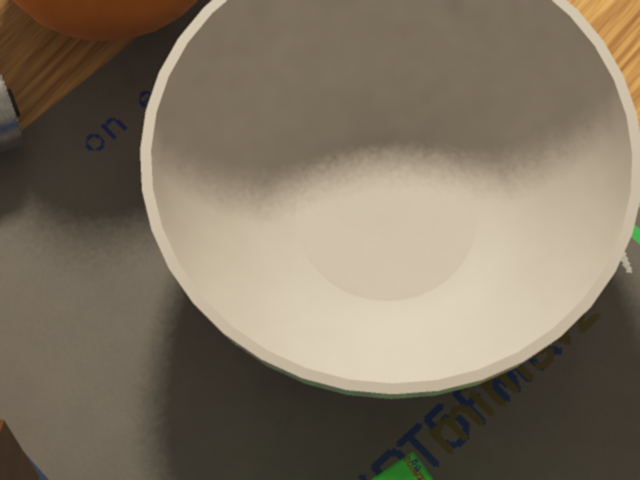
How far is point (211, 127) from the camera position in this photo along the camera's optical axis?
543 millimetres

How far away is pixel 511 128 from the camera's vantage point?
0.56 metres

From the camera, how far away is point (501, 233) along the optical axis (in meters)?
0.55

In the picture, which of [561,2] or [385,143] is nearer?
[561,2]

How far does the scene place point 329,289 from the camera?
1.786 ft

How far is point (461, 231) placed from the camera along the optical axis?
55.1 centimetres

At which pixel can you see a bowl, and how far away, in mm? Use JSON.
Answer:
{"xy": [391, 183], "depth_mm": 557}

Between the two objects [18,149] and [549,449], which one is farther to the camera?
[18,149]

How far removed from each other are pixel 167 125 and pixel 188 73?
0.056 ft

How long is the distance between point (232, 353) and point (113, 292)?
4.1cm

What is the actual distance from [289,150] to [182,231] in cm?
5.4

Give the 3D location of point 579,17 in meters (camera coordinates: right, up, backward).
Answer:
(0.074, 0.064, -0.523)

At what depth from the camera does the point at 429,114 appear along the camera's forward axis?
0.56 m

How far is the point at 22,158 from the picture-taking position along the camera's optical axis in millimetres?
565

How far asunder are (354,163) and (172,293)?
69 mm

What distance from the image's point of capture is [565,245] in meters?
0.53

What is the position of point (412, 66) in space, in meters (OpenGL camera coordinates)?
(0.028, 0.053, -0.562)
